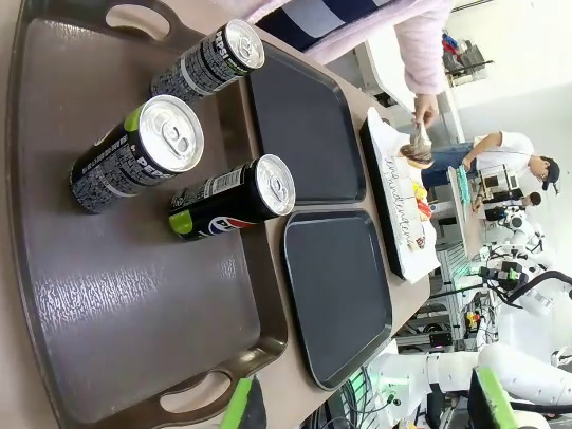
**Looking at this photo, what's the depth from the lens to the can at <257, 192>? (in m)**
0.282m

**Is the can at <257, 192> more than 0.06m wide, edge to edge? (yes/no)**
no

